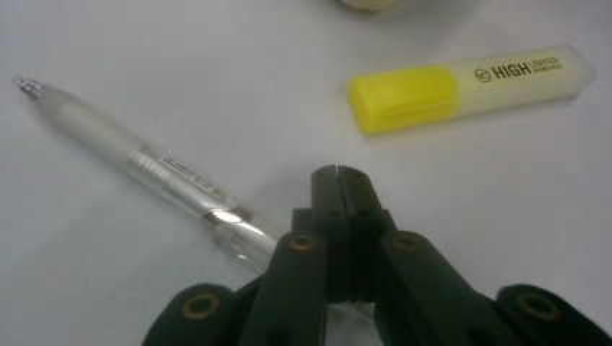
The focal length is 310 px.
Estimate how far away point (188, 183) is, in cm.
10.3
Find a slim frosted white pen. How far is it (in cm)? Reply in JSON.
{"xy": [246, 235], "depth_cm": 9.3}
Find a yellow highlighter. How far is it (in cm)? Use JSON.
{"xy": [422, 95], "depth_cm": 12.2}
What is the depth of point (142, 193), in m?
0.104
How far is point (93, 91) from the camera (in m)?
0.117
